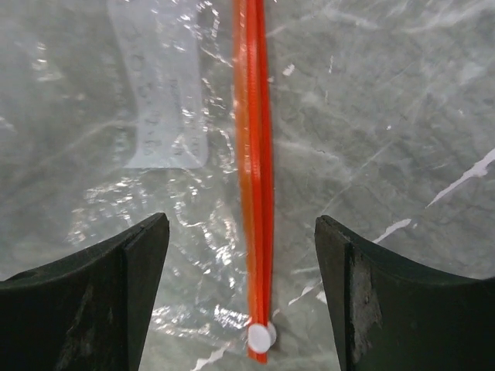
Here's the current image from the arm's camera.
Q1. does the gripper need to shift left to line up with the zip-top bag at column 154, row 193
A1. Yes

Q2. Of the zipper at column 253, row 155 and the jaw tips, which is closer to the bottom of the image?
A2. The jaw tips

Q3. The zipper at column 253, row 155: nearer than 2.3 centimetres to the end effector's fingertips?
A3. No

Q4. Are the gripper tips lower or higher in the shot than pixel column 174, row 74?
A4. Lower

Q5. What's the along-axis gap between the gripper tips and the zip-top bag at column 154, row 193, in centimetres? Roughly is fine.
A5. 4 centimetres

